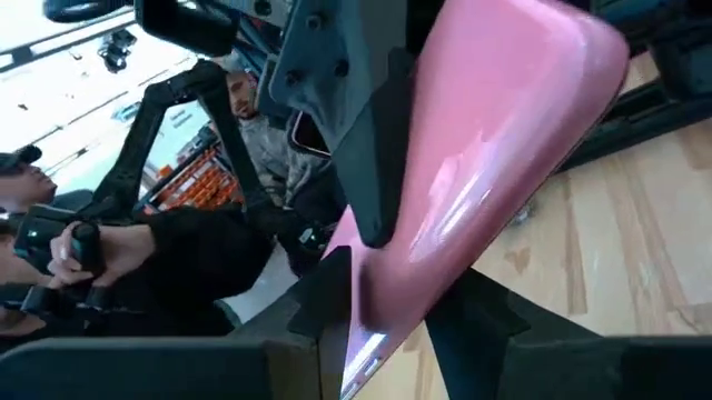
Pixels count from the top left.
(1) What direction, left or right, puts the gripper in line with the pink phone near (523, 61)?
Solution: From what I can see, right.
